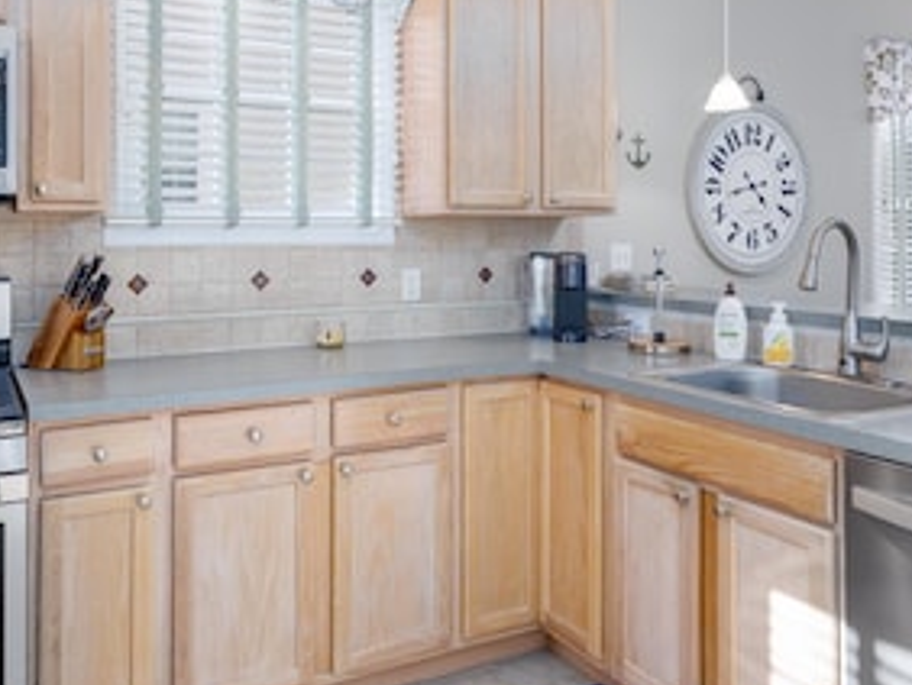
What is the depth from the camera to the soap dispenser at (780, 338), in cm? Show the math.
Edges: (778, 301), (778, 367)
Actual size parallel to the image plane: about 19.4 cm
Apparent size = 367 - 301 = 66 px
Focal length: about 870 px
Distance = focal length * actual size / apparent size = 870 * 19.4 / 66 = 255.7 cm
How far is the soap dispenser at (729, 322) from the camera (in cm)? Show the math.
Edges: (730, 281), (729, 362)
Actual size parallel to the image plane: about 24.9 cm
Apparent size = sqrt((730 - 729)^2 + (362 - 281)^2) = 81 px
Distance = focal length * actual size / apparent size = 870 * 24.9 / 81 = 267.4 cm
